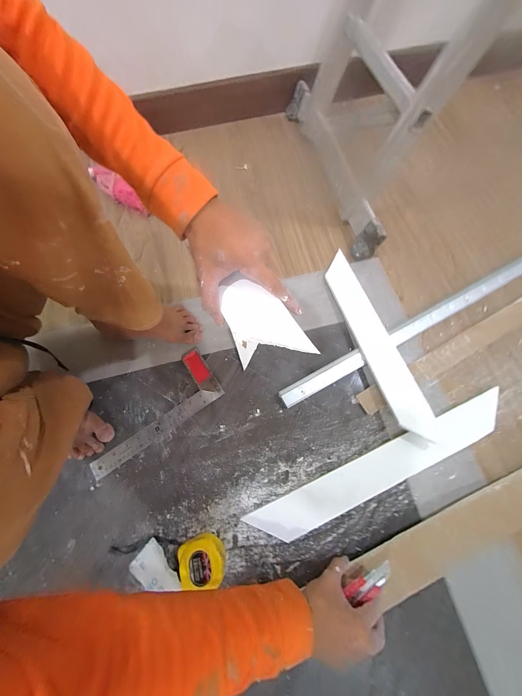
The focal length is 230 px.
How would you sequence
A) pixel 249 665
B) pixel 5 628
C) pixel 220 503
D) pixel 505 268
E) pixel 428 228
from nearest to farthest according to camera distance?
pixel 5 628 → pixel 249 665 → pixel 220 503 → pixel 505 268 → pixel 428 228

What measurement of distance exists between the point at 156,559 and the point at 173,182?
604mm

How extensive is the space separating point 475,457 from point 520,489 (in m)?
0.081

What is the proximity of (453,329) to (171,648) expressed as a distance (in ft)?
2.465

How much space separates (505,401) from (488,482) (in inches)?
7.29

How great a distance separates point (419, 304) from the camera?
1.943 feet

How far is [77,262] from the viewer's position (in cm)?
26.3

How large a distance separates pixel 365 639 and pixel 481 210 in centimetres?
104.1

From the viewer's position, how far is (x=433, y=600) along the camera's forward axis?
0.406 meters

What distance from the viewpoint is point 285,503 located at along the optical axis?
1.505 feet

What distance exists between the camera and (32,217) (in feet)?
0.609

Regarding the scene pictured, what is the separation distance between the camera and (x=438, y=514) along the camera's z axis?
45.1 centimetres

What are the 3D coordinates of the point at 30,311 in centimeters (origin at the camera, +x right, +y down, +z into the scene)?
(-39.1, -6.2, 39.7)

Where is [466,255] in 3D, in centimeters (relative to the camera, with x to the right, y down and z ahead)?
(57.0, -25.6, 65.1)

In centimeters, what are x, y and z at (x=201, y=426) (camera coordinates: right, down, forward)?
(-12.9, 17.0, 50.7)

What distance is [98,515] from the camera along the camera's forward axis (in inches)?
18.10

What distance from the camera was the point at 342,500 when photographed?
0.454 metres

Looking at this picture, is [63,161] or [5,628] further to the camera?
[5,628]

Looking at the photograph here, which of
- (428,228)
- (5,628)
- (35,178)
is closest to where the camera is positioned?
(35,178)

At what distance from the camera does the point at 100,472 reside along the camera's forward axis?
481mm

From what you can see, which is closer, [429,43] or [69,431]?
[69,431]

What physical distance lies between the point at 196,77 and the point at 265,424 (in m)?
1.048

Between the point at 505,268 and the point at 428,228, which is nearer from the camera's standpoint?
the point at 505,268
